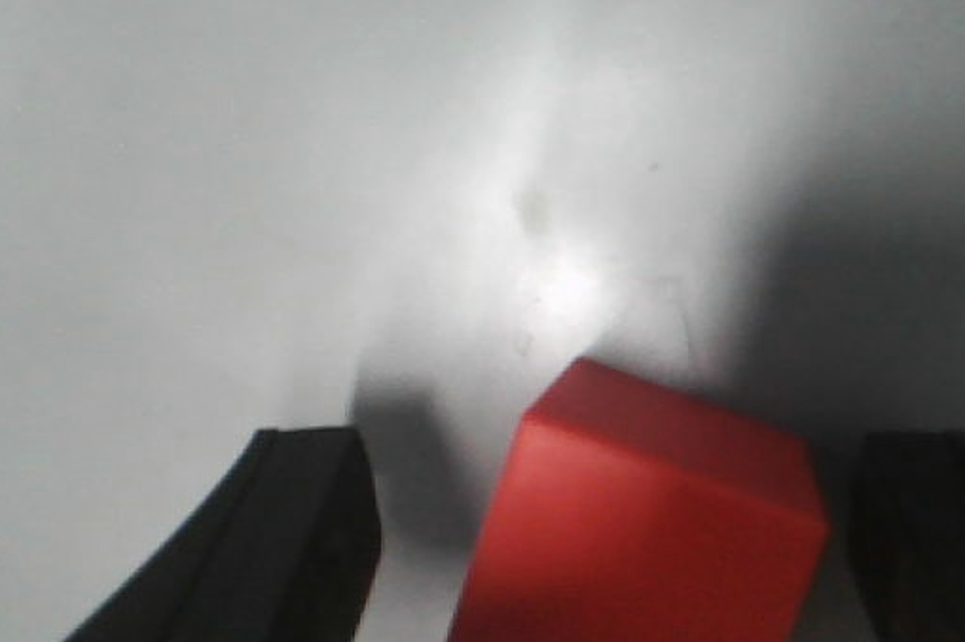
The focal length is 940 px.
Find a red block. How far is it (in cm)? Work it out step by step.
Pixel: (655, 536)
Opposite edges: (486, 522), (787, 631)
Size in the image = sqrt((787 - 486)^2 + (631 - 522)^2) = 320 px
Actual size: about 3.4 cm
Depth = focal length * actual size / size in the image = 940 * 3.4 / 320 = 10.0 cm
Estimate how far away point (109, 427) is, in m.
0.15
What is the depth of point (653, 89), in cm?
13.6
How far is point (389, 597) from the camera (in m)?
0.15
